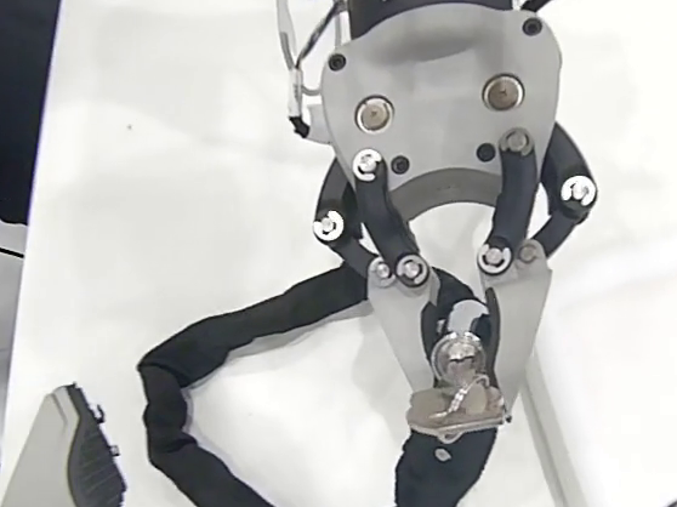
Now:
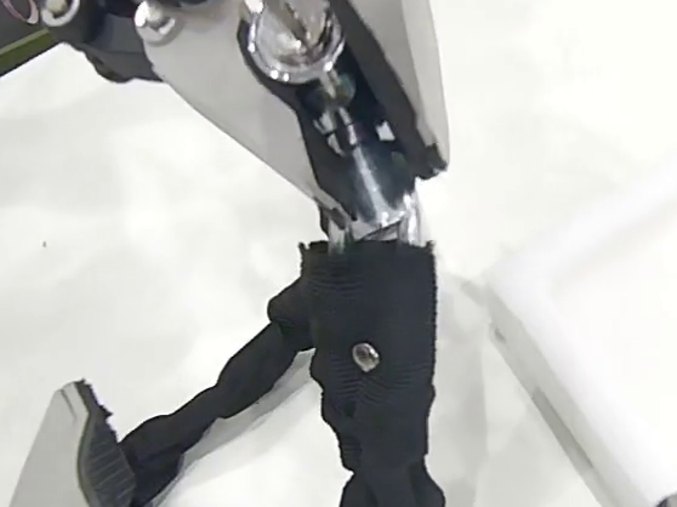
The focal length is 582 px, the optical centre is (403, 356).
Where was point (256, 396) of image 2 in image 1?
[304, 323]
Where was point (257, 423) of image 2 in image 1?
[295, 344]
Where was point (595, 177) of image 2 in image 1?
[619, 221]
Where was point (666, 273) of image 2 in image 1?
[648, 325]
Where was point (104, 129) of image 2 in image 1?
[202, 30]
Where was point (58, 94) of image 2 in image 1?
out of view
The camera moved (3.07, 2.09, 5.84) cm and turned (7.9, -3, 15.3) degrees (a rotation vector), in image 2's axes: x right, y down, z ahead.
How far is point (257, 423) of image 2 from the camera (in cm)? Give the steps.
In image 1: (295, 344)
Lens distortion: small
Corrected for the turn = (295, 344) rotated by (-7.9, 3, -15.3) degrees = (336, 448)
Disparity in x = 336 - 257 = 79 px
Pixels from centre = 336 - 403 = -67 px
Depth = (focal length * move right - pixels from centre * move ahead) / disparity = (582 * 3.07 - (-67) * 5.84) / 79 = (1786.74 - (-391.28)) / 79 = 2178.02 / 79 = 27.6 cm
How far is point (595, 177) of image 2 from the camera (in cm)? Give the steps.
In image 1: (619, 221)
Lens distortion: small
Corrected for the turn = (619, 221) rotated by (-7.9, 3, -15.3) degrees = (615, 246)
Disparity in y = 246 - 177 = 69 px
Pixels from centre = 246 - 356 = -110 px
Depth = (focal length * move down - pixels from centre * move ahead) / disparity = (582 * 2.09 - (-110) * 5.84) / 69 = (1216.38 - (-642.4)) / 69 = 1858.78 / 69 = 26.9 cm
